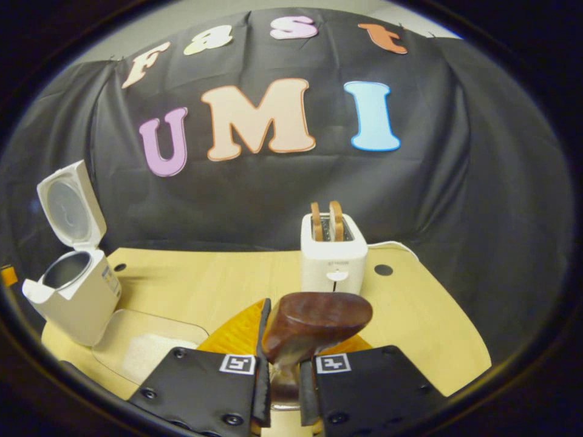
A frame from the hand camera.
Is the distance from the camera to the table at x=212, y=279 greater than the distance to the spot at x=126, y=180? No.
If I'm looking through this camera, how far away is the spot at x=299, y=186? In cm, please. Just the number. 63.4
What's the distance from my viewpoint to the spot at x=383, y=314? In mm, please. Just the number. 341
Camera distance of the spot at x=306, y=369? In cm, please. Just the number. 6.1
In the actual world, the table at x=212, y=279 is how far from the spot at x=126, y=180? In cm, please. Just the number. 68.6
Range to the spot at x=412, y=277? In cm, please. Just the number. 45.5
